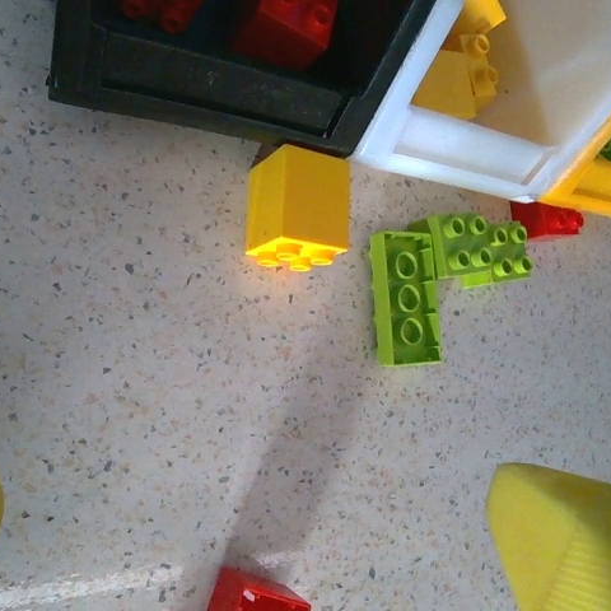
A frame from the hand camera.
Robot self-check: advance 14 centimeters in gripper direction; still short of the yellow brick near (x=446, y=92)?
Answer: yes
how much sideways and how much vertical for the gripper to target the small red plastic brick near (x=239, y=591)
Measure in cm. Number only. Count left and up as positive.
Answer: [+0.0, -10.1]
how much to nudge the hand left or right for the yellow-orange lego near (x=299, y=185)
Measure in cm. Number only. Use signs: + is left.
Answer: -2.1
What's the distance between the gripper's fingertips and the lime green lego near (x=404, y=273), in cm? Number only.
Answer: 17.5
